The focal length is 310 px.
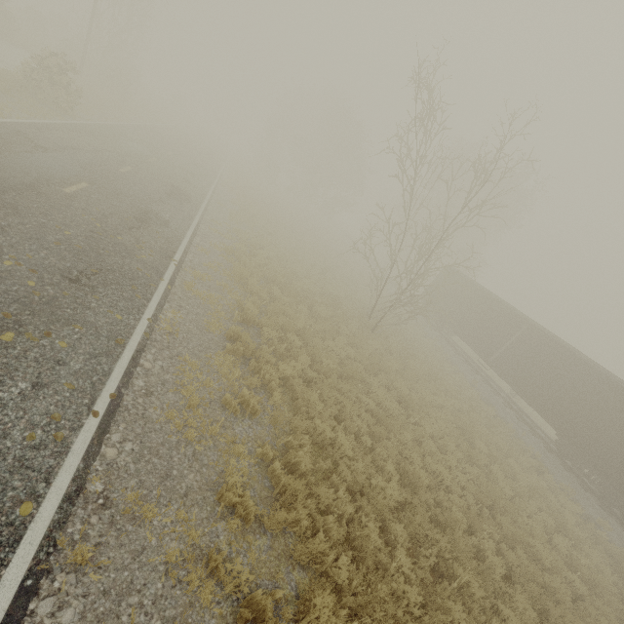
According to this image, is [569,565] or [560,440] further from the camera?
[560,440]

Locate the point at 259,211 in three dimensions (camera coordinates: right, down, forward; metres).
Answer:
(-4.05, -7.83, 24.20)

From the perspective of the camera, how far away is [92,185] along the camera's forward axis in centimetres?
1105

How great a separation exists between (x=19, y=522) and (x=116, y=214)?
9.46 meters

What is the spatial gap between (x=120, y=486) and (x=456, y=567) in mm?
6663

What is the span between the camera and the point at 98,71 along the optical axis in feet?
91.1

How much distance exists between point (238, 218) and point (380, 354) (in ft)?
39.4

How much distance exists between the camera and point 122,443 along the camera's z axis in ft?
16.0

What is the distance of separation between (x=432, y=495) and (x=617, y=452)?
12.3 m

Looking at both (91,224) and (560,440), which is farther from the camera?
(560,440)

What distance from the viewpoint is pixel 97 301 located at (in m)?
6.75

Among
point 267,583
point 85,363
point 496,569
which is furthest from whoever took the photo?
point 496,569

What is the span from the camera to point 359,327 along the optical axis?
16.7 meters

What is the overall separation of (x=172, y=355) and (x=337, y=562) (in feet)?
17.0

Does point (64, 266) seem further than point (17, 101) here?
No

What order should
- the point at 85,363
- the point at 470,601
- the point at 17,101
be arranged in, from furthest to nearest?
the point at 17,101 → the point at 470,601 → the point at 85,363

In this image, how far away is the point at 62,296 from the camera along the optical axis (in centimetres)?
627

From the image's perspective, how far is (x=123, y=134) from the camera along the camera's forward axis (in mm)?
19953

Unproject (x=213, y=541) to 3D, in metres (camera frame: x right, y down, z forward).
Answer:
(-1.44, 3.34, 4.54)

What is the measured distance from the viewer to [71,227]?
8.30 m

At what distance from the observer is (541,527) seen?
1006 centimetres
